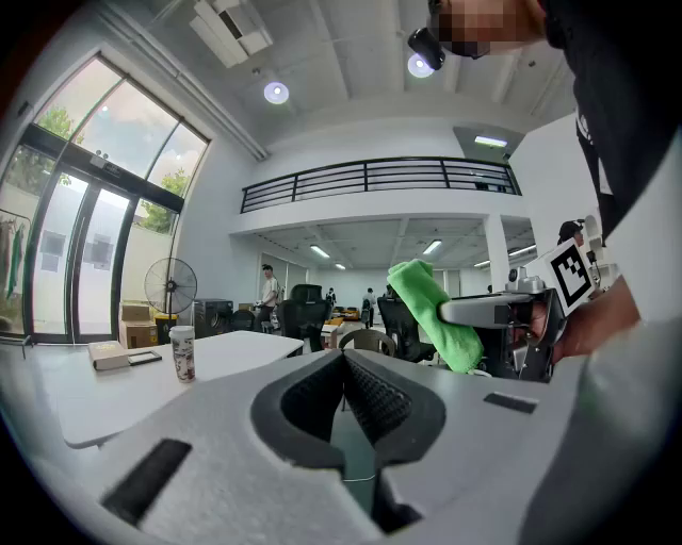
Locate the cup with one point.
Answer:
(182,352)

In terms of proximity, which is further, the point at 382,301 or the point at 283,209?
the point at 283,209

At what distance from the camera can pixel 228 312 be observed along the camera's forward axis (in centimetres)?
261.3

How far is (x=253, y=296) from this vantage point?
4201 mm

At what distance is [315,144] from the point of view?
3.351m

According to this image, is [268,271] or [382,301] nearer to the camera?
[382,301]

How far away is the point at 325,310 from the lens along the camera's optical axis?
5.031ft

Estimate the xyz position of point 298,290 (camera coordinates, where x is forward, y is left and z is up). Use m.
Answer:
(1.427, 0.382, -0.171)

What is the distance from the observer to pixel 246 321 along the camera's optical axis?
104.01 inches

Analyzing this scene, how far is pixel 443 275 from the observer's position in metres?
5.755

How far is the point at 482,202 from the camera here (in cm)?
208.1

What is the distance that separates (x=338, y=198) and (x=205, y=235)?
2856 millimetres

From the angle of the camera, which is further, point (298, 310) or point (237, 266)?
point (237, 266)

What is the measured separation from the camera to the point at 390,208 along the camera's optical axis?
2.479 m

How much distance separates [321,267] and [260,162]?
15.267 ft

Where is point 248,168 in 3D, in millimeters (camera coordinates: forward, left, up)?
(3710, 2591, 2894)

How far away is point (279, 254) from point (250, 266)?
138.7 centimetres

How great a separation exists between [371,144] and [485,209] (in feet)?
8.629

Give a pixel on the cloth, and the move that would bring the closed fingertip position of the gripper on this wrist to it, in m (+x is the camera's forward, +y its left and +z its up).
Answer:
[431,314], offset (0.049, -0.090, 0.006)
